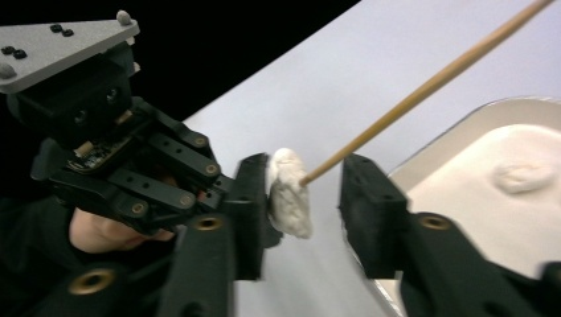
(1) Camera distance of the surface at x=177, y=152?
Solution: Maybe 16.0 centimetres.
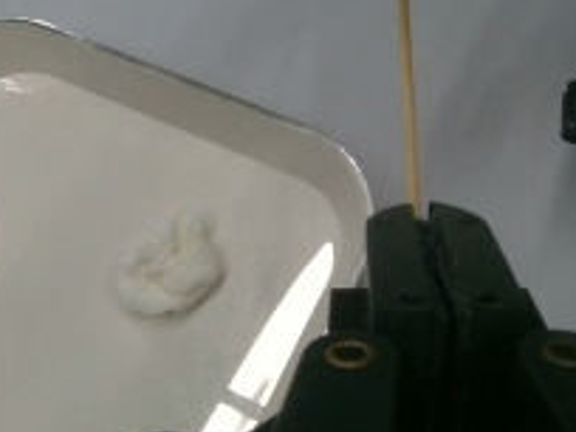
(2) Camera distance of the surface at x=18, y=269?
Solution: Maybe 18.1 centimetres.
